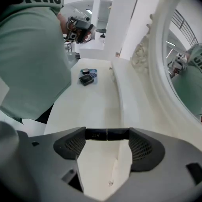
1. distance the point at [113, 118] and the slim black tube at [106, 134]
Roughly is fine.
About 164 mm
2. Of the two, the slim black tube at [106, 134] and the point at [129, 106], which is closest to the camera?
The slim black tube at [106, 134]
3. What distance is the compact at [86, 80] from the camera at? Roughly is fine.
About 314 mm
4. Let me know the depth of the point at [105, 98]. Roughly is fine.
About 286 mm
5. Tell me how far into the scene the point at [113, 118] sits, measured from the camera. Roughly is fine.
About 243 mm
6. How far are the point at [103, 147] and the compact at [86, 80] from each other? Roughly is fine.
About 322 mm
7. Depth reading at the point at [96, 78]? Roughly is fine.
About 347 mm
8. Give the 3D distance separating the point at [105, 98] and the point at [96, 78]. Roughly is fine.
About 148 mm
